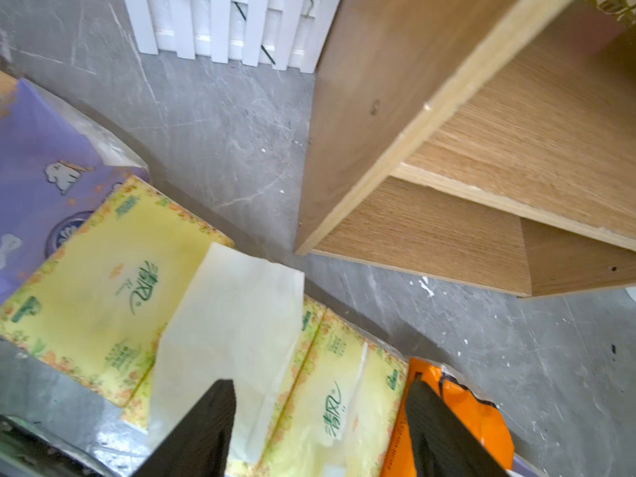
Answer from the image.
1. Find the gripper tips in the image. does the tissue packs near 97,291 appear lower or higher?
Higher.
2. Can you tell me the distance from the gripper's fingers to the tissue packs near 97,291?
16.3 centimetres.
